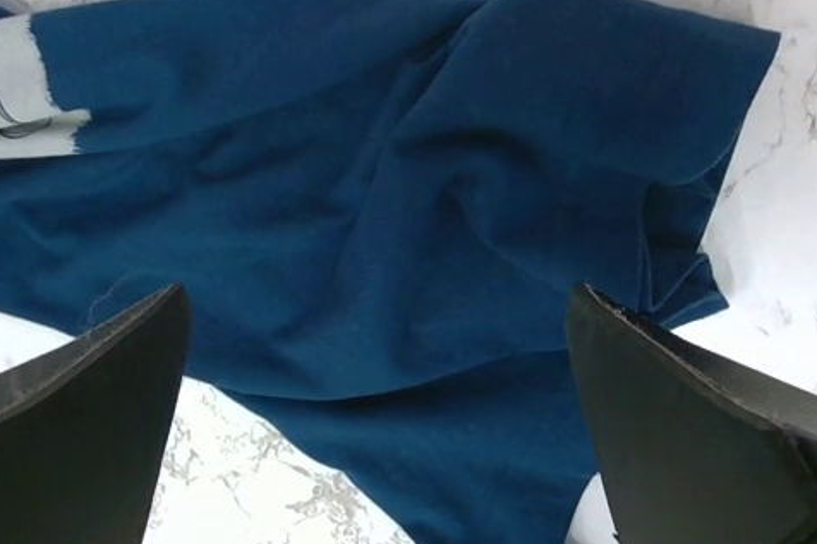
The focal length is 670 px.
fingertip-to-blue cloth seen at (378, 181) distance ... 63 millimetres
